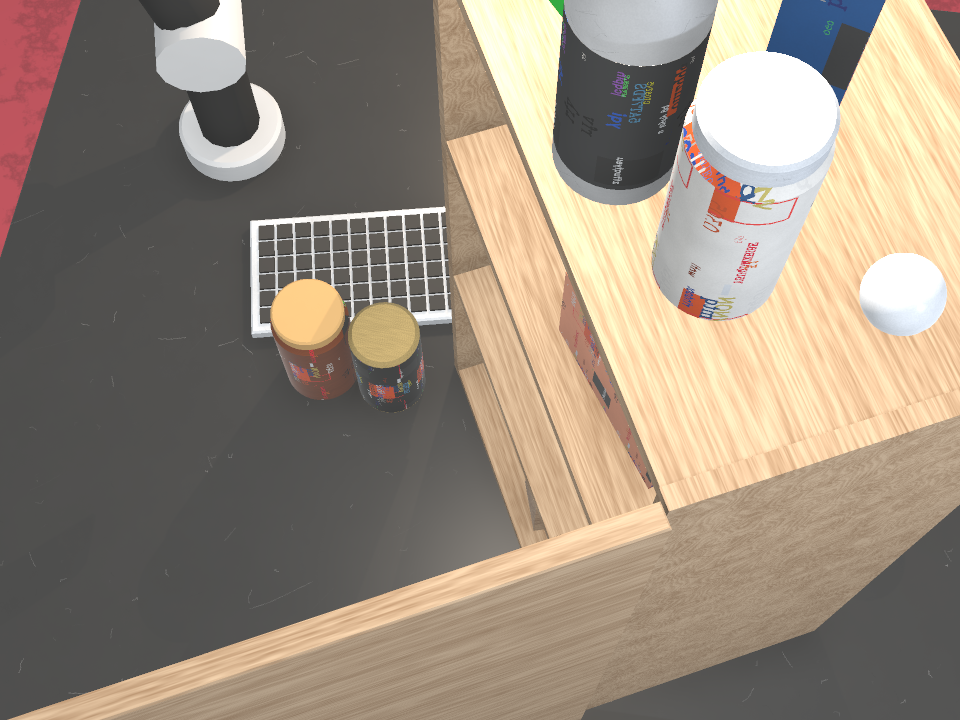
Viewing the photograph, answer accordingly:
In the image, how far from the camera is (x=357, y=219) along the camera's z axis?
135.0cm

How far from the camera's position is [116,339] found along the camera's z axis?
4.319ft

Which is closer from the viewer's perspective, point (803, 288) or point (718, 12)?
point (803, 288)

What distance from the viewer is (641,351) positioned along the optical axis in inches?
24.26

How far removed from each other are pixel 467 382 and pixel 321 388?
5.66 inches

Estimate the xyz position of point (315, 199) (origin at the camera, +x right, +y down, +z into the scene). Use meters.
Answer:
(-0.175, -0.170, 1.379)

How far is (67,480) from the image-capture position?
1258mm

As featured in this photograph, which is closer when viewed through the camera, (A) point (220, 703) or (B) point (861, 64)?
(A) point (220, 703)

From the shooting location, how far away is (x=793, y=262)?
2.081 feet

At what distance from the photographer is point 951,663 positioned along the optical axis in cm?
118.5

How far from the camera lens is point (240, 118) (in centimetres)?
132.9

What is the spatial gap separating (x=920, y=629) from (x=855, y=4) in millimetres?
833

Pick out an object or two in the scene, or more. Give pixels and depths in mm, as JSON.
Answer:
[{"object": "ball", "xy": [903, 294], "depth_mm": 587}]

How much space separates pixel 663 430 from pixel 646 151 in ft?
0.43

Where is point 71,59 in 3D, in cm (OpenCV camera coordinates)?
(-45.7, -33.6, 145.1)

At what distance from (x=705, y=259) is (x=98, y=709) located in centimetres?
32.4

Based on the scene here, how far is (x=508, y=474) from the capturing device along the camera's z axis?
4.086 ft

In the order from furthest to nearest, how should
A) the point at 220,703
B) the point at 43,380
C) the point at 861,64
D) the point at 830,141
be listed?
the point at 43,380 > the point at 861,64 > the point at 220,703 > the point at 830,141
